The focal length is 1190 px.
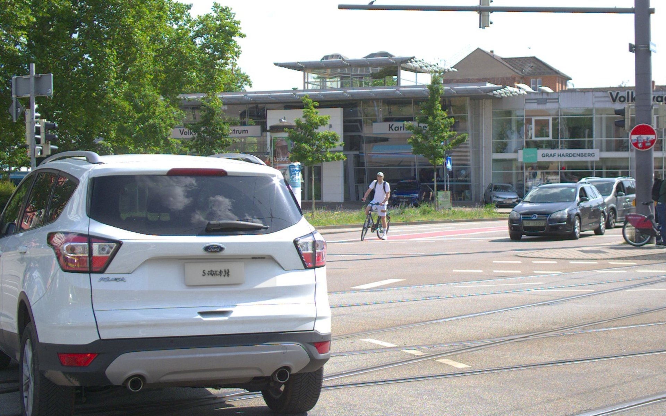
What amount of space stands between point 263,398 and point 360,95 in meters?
70.3

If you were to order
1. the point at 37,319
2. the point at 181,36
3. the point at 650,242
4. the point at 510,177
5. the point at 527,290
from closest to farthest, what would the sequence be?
the point at 37,319 → the point at 527,290 → the point at 650,242 → the point at 181,36 → the point at 510,177

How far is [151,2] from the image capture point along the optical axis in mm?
49719

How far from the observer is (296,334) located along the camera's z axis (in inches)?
254

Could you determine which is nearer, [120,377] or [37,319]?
[120,377]

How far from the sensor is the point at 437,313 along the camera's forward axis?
1358cm

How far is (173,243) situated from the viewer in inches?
247

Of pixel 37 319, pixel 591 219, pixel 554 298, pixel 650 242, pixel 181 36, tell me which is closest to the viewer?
pixel 37 319

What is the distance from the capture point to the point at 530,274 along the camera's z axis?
1902 centimetres

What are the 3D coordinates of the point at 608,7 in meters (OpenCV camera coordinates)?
(6.42, -4.52, 27.46)

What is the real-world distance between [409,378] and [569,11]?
20.1 m

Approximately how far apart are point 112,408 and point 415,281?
39.0 feet

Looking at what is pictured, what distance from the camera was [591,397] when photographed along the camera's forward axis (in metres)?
8.32

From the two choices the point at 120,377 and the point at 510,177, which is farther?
the point at 510,177

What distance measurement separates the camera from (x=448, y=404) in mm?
7996

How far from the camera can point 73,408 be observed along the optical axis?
6506mm

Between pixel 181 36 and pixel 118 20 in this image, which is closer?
pixel 118 20

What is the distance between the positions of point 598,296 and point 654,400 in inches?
305

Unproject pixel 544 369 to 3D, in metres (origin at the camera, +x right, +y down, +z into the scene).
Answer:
(1.73, 1.33, 9.60)

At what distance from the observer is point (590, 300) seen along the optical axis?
50.0ft

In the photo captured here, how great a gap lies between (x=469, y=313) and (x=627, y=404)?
5.60 metres

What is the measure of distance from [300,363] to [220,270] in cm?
67

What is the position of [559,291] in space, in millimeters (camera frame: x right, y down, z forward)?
(3125, 1192, 16259)
